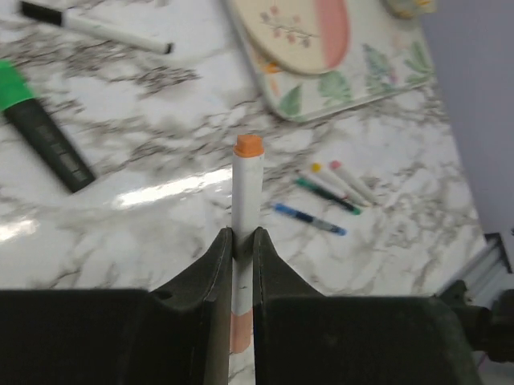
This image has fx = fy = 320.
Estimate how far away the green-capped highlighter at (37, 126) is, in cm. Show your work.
Real span ≈ 2.4 cm
Edges: (22, 138), (50, 118)
Apparent span = √((50 − 22)² + (138 − 118)²) = 34 px
Distance from the camera = focal length × real span ÷ apparent span = 320 × 2.4 ÷ 34 = 22.6 cm
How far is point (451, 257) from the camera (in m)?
0.56
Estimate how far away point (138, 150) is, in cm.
28.4
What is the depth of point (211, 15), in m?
0.35
